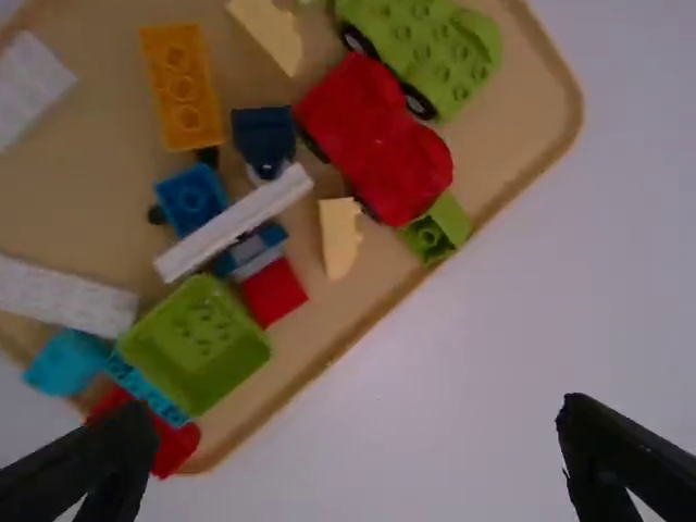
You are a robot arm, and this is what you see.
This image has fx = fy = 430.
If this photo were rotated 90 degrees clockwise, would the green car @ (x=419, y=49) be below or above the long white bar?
Below
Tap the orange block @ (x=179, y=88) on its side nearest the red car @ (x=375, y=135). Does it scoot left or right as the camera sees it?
Left
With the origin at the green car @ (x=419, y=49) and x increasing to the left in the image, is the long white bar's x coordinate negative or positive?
Positive
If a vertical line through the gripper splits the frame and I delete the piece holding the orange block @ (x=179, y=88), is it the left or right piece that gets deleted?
Left
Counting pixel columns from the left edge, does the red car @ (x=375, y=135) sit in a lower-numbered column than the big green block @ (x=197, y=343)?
No
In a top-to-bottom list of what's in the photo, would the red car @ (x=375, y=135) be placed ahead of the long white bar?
Yes
